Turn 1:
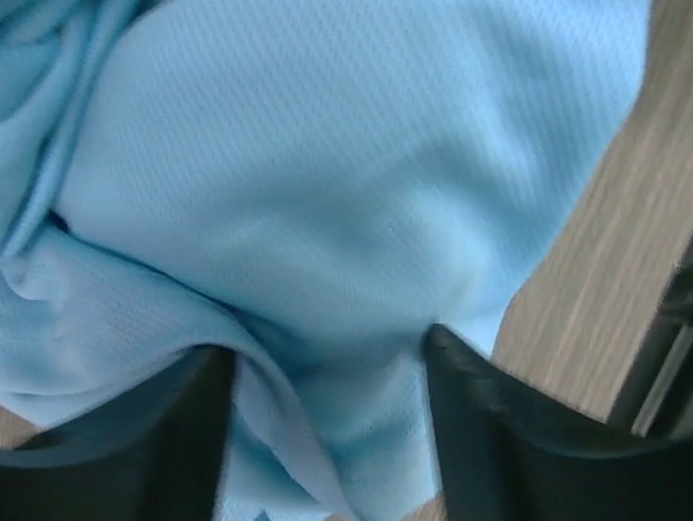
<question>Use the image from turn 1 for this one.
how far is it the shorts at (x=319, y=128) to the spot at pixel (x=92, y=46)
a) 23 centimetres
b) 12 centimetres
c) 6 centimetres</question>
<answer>c</answer>
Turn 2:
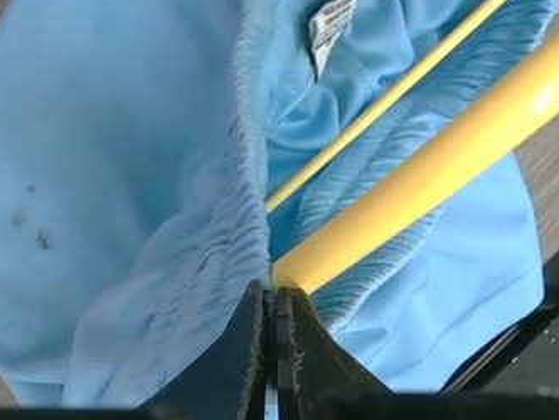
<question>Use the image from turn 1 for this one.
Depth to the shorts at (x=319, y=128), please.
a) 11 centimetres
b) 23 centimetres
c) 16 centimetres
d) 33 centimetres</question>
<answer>a</answer>
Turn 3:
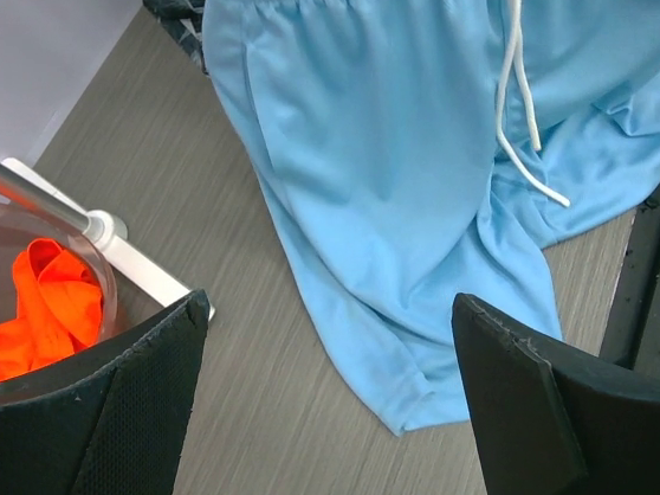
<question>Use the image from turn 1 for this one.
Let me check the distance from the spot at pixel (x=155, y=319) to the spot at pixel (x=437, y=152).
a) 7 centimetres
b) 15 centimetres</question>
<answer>a</answer>
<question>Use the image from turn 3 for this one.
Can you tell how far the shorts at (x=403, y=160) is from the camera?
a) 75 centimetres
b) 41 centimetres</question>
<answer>b</answer>
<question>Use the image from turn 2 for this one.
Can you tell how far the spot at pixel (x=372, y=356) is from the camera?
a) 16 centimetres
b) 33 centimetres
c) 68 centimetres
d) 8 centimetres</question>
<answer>b</answer>
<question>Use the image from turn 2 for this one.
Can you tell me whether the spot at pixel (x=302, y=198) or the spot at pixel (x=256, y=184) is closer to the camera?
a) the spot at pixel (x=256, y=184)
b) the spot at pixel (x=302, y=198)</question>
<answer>a</answer>
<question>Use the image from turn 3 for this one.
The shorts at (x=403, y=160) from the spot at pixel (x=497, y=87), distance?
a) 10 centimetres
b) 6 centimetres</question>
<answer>a</answer>
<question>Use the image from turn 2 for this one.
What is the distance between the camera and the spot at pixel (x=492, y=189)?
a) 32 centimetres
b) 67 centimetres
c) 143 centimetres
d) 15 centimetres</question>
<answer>a</answer>
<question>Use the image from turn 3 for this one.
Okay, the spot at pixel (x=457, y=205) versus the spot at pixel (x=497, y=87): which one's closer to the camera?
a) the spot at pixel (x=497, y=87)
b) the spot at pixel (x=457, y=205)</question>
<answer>a</answer>
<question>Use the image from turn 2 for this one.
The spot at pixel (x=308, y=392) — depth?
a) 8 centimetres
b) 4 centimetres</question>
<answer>a</answer>
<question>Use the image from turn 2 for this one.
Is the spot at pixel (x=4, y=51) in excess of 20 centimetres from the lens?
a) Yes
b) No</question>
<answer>a</answer>
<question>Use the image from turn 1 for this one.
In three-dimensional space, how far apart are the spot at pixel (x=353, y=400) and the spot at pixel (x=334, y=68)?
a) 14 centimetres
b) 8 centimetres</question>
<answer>b</answer>
